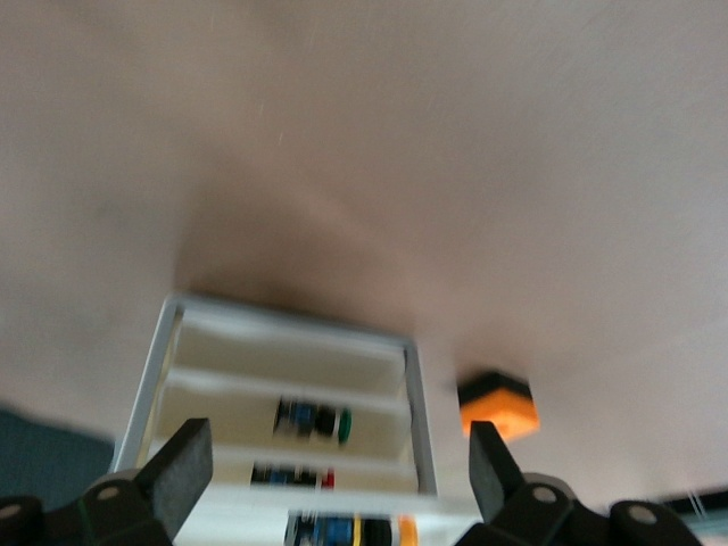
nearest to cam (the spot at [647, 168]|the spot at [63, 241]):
the spot at [647, 168]
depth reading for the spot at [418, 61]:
11.1 inches
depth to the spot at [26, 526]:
3.7 inches
